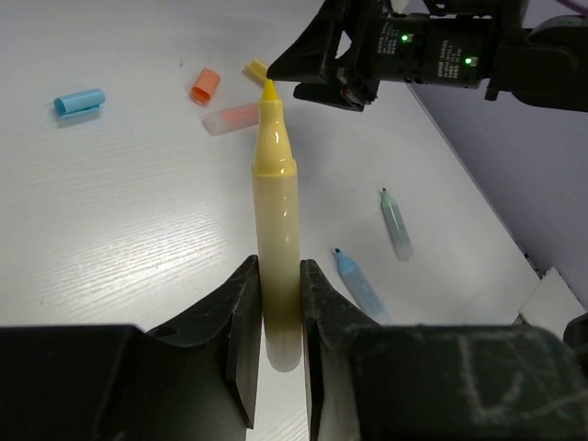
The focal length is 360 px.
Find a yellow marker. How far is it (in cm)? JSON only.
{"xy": [274, 176], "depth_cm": 10.7}
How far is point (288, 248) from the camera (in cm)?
11.8
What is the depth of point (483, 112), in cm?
67.3
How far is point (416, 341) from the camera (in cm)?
3.4
